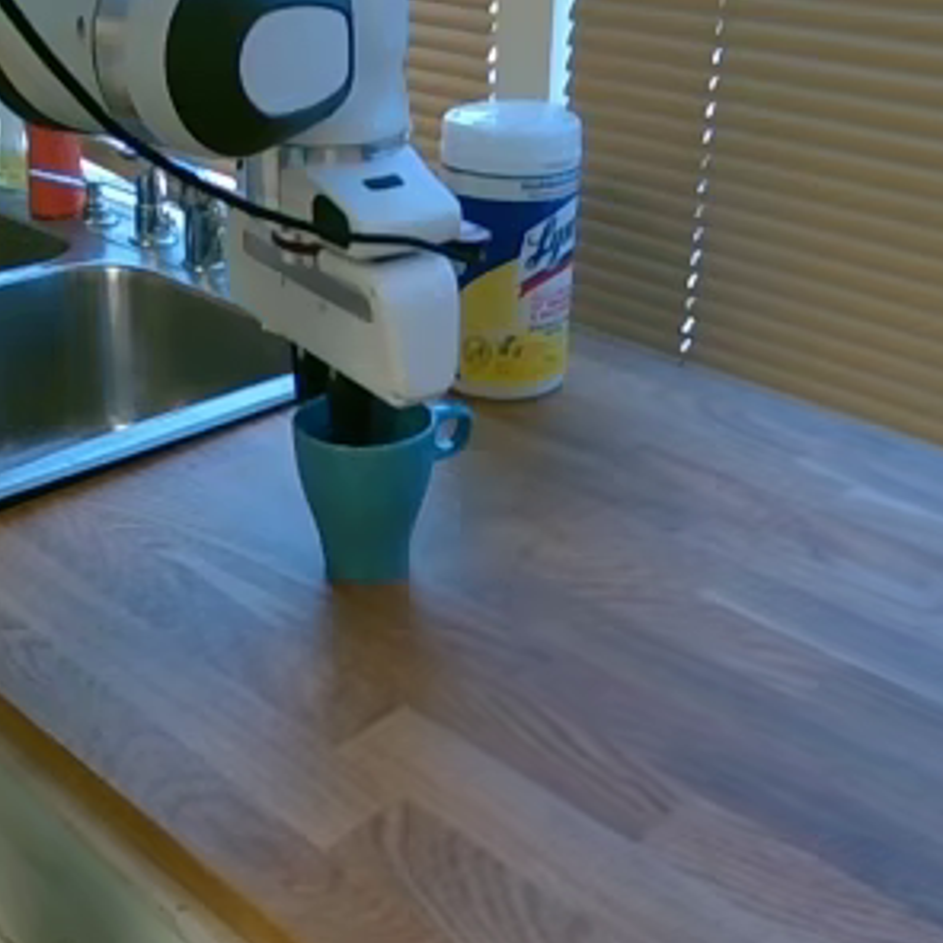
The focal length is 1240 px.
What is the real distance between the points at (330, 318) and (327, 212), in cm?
7.2
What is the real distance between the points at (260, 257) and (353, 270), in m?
0.125
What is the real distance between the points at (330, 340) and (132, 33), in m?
0.200
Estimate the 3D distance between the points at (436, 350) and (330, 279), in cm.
7.8
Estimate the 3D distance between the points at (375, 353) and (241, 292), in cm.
15.1
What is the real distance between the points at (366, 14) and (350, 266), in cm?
11.7
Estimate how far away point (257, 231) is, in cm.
71.8
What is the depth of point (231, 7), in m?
0.515
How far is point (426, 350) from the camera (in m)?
0.632
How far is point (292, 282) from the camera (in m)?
0.701
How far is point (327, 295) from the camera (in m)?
0.675
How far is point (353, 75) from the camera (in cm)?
57.7
